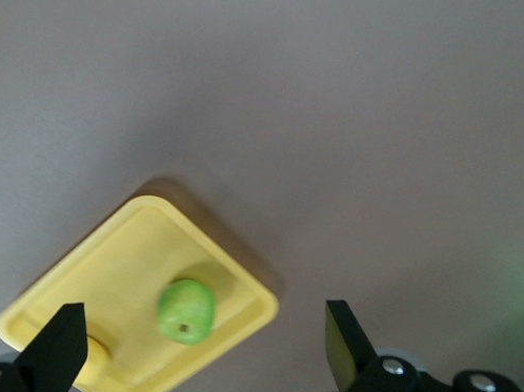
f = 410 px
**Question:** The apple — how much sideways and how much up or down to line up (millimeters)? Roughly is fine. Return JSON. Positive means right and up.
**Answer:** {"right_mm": -48, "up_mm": -173}

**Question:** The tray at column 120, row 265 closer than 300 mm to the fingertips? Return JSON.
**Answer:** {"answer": false}

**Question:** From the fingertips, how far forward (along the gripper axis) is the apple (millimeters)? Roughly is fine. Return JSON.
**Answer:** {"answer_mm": 340}

